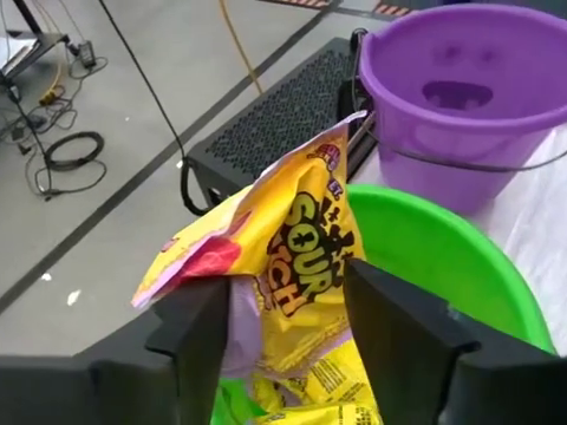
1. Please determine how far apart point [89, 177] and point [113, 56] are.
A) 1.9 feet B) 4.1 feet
B
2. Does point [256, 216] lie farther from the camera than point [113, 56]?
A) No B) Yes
A
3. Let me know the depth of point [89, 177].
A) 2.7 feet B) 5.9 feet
B
